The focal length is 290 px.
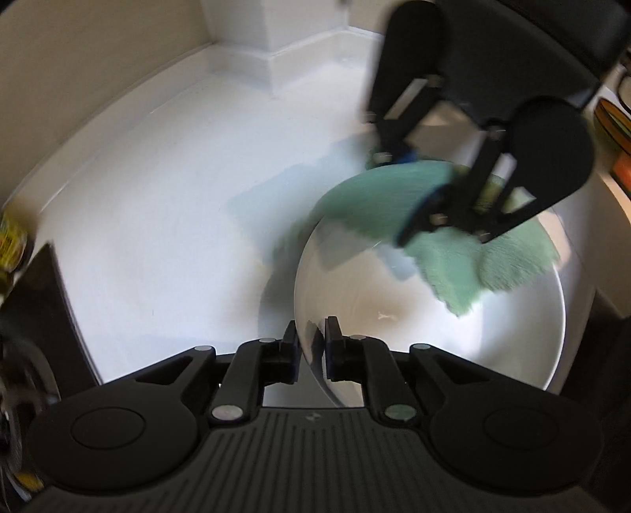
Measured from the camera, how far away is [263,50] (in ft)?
1.102

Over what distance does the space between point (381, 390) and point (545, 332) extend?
167 millimetres

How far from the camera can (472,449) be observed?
0.148ft

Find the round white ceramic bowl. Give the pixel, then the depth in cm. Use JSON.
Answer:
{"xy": [454, 328], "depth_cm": 19.8}

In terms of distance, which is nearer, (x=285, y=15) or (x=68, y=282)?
(x=68, y=282)

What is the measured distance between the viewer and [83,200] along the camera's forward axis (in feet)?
0.886

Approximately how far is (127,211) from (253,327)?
188mm

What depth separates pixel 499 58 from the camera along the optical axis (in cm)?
10.6

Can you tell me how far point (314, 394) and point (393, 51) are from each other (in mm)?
232

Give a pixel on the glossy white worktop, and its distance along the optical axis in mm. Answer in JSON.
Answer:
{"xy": [166, 221], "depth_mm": 243}

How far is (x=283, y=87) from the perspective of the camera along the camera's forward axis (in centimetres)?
33.5

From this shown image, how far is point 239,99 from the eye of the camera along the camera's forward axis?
32.9 centimetres

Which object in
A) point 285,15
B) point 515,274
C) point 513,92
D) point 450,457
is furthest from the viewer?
point 285,15

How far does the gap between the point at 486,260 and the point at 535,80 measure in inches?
5.26

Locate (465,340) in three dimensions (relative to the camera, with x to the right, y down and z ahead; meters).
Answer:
(0.111, 0.057, 0.194)

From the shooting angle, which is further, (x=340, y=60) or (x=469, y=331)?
(x=340, y=60)

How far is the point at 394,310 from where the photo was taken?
20.1 cm

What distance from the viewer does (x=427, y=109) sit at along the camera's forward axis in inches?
6.47

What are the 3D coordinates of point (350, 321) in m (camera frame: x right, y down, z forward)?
(0.023, 0.039, 0.195)
